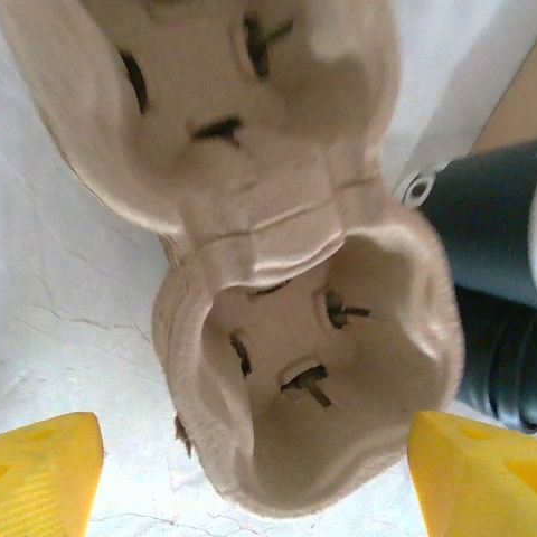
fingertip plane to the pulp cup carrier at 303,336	9.4 cm
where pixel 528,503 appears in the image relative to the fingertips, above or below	Below
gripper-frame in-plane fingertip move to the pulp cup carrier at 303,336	Right: 2.3 cm, down: 3.9 cm
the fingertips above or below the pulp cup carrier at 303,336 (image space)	Below
